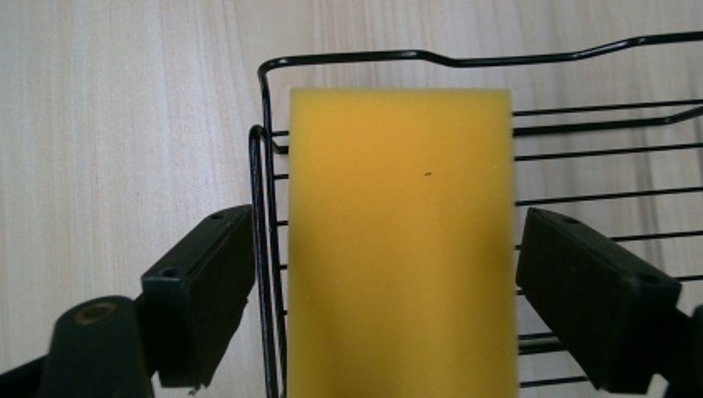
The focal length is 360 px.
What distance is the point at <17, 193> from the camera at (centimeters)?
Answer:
About 17.5 cm.
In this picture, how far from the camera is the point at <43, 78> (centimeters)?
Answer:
That's 17.8 cm.
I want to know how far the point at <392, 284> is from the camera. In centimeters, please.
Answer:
Its depth is about 10.7 cm.
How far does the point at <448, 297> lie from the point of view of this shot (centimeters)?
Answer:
10.7 cm.
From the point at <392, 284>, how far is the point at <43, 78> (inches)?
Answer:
About 7.8 in.
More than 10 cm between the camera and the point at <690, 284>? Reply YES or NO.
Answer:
YES
